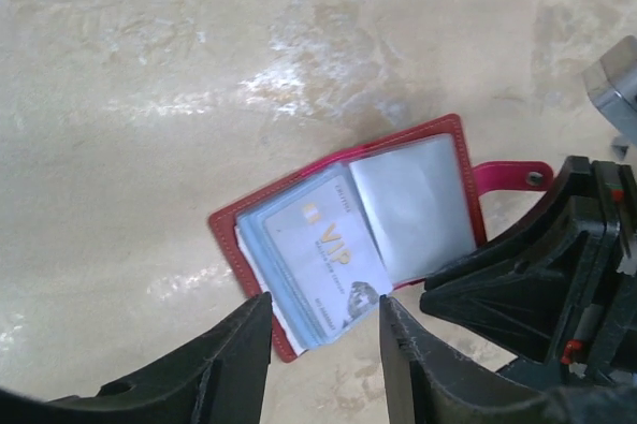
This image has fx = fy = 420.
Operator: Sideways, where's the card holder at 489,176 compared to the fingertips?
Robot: Should be 108 millimeters to the right.
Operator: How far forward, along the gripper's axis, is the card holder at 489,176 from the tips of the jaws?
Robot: 142 millimeters along the approach axis.
